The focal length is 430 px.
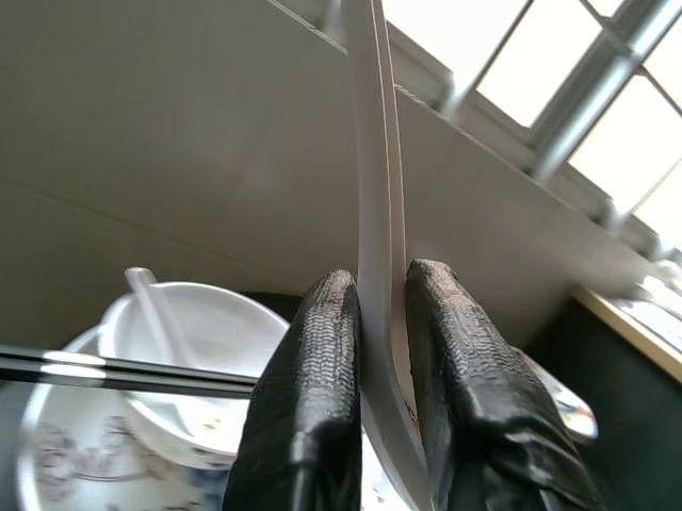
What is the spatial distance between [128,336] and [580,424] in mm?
504

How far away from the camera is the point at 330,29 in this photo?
41.4cm

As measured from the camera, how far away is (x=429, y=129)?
451mm

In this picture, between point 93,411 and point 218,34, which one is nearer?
point 93,411

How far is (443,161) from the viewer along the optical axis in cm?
47.5

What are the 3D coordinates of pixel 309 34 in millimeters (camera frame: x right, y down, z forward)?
(-26, -184, 365)

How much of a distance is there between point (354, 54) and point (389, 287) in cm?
5.0

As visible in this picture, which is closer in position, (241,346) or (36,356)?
(36,356)

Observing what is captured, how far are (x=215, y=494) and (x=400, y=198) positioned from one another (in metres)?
0.209

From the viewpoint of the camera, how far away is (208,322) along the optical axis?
0.293 m

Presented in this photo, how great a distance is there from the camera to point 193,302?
0.937 ft

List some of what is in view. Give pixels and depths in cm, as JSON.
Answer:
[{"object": "white spoon", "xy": [377, 160], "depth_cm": 9.0}]

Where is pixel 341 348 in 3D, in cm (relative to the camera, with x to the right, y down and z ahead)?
(0.0, 1.5, 6.6)

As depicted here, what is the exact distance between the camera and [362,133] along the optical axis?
9.2 centimetres

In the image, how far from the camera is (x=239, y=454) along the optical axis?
0.058 m

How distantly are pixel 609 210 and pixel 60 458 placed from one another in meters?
0.843

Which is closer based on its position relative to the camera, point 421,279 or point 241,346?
point 421,279

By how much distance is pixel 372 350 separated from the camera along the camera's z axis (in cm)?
8.5
